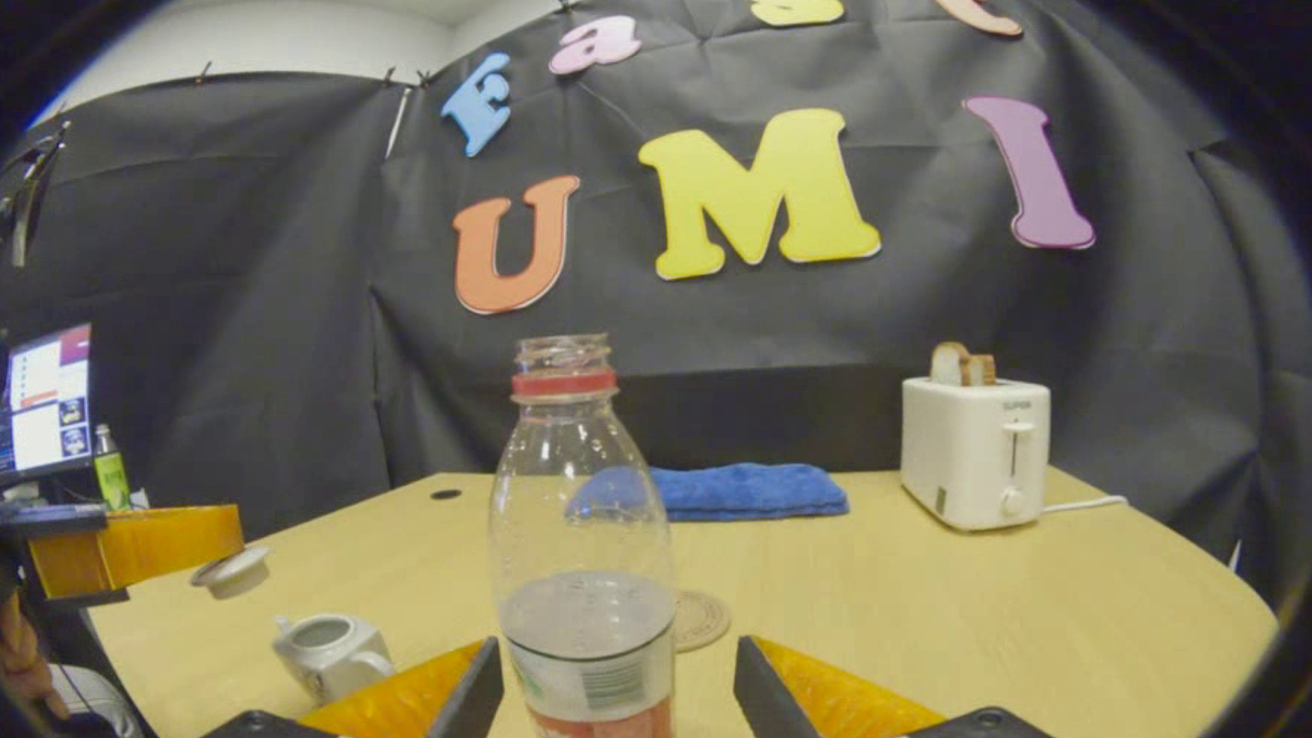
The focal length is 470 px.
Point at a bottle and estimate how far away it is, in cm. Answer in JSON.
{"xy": [576, 509], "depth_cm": 13.6}
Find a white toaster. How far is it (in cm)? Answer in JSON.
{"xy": [976, 428], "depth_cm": 36.2}
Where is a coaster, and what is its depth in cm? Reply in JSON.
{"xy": [700, 623], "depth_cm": 32.6}
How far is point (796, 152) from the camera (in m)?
0.590
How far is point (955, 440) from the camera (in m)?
0.392
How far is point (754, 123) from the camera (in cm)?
61.6
